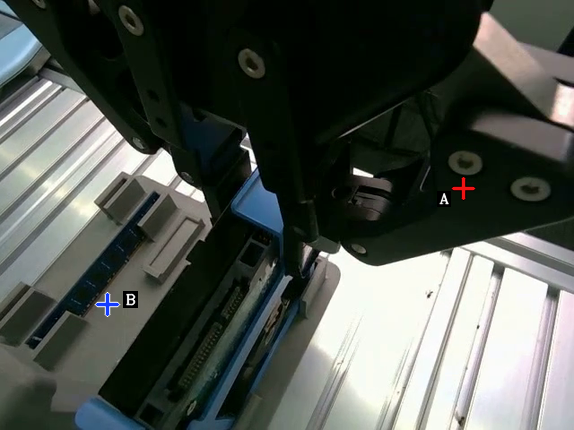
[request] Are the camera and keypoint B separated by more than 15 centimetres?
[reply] yep
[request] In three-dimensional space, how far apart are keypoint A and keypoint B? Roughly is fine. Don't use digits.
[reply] twenty-seven centimetres
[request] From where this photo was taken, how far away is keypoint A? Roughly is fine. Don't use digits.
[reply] seven centimetres
